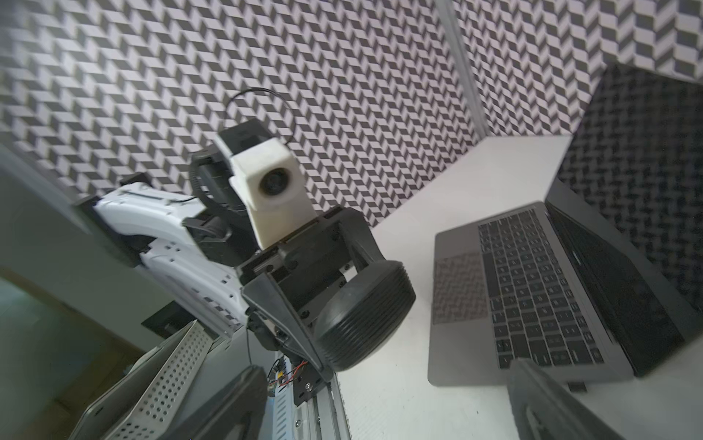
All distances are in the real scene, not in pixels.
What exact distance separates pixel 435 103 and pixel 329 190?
1.307 feet

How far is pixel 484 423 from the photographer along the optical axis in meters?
0.255

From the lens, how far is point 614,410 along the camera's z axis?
0.703 feet

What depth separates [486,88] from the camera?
71.1cm

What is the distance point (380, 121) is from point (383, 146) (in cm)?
6.4

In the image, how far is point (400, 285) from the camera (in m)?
0.119

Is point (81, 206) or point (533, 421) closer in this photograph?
point (533, 421)

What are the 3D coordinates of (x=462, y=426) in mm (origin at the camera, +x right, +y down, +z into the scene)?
(109, 199, 264)

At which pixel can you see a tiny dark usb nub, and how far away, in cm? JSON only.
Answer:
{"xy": [577, 387], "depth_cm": 23.7}

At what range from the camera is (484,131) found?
31.31 inches

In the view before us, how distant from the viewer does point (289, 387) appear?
0.424 m

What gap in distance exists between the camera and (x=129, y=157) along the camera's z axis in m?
0.519

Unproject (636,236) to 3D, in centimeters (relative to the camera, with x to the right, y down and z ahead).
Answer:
(28.2, 0.9, 25.1)

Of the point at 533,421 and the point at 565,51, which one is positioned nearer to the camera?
the point at 533,421

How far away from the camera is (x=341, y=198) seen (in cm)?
71.1

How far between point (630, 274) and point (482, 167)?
414mm

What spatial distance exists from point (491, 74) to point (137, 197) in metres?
0.824

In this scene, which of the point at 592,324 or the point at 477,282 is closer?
the point at 592,324
